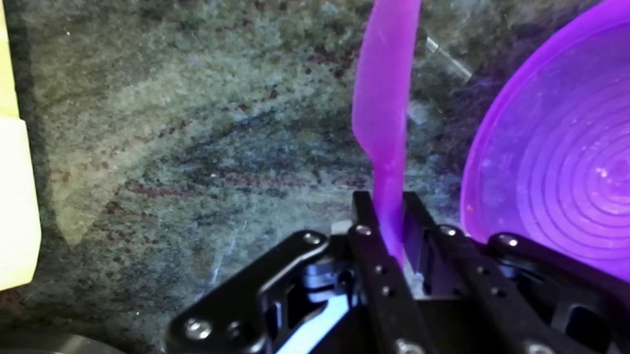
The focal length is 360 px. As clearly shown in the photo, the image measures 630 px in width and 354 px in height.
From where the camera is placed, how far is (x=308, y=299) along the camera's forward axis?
12.2cm

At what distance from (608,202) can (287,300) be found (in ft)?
0.613

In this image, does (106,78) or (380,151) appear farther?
(106,78)

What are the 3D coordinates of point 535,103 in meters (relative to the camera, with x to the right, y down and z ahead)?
(0.108, -0.037, 0.179)

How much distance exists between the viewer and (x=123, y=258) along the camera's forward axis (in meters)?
0.221

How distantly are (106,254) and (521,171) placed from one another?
0.797ft

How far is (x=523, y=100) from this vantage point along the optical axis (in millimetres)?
179

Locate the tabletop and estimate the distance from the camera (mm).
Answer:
(197, 162), 199 mm

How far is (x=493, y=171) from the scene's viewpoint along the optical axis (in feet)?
0.626

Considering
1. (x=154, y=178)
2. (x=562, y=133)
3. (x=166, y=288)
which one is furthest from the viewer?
(x=166, y=288)

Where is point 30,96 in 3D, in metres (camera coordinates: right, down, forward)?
(-0.152, -0.044, 0.191)

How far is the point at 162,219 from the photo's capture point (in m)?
0.211

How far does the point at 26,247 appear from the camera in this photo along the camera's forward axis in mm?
199

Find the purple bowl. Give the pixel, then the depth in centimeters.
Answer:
(575,172), 18.8 centimeters

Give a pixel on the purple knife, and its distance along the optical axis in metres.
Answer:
[385,99], 0.153 metres

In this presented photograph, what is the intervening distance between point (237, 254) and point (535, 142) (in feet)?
0.574

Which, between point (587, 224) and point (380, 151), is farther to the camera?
point (587, 224)

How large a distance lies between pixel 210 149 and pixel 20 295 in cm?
16.5

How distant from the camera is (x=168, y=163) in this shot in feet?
0.656

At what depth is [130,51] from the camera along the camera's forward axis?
0.597 feet
